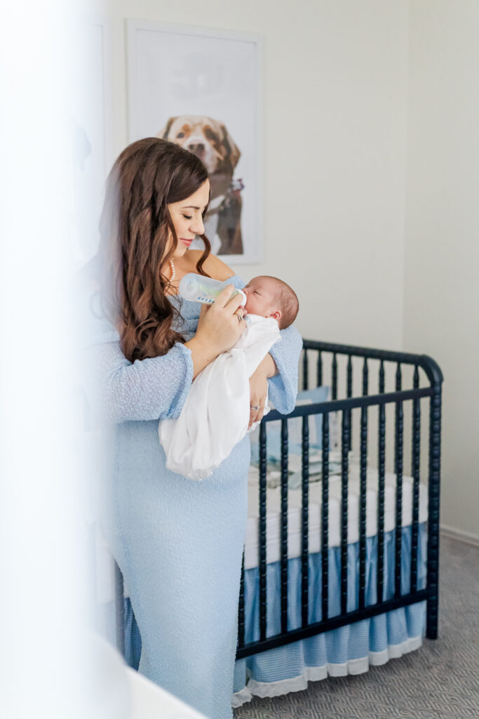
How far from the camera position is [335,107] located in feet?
9.71

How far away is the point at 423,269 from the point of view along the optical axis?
3.13 metres

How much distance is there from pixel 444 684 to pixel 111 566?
0.97 metres

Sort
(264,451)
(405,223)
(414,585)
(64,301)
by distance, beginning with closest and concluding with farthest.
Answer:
(64,301) < (264,451) < (414,585) < (405,223)

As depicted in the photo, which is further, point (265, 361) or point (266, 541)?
point (266, 541)

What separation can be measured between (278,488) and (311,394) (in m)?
0.52

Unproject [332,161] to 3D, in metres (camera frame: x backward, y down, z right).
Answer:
(-2.98, -0.79, 0.37)

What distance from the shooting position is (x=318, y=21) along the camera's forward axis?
2863 millimetres

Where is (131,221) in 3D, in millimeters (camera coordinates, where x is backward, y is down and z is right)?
(-1071, -198, -155)

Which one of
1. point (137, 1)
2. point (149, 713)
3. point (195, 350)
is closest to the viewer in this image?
point (149, 713)

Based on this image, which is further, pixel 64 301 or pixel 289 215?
pixel 289 215

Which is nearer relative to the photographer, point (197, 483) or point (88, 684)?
point (88, 684)

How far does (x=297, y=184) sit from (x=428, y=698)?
1.87m

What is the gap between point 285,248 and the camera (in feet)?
9.59

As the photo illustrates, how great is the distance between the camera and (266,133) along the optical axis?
111 inches

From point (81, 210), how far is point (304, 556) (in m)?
1.23

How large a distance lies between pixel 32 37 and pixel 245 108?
8.75ft

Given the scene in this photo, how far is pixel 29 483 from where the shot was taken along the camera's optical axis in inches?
9.4

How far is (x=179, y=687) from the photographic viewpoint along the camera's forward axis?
1195 millimetres

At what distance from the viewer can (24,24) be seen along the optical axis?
214mm

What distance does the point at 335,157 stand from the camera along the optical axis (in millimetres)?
2992

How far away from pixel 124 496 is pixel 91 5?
1.03 m

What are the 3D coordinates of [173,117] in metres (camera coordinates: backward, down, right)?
(-2.59, -0.84, -0.23)
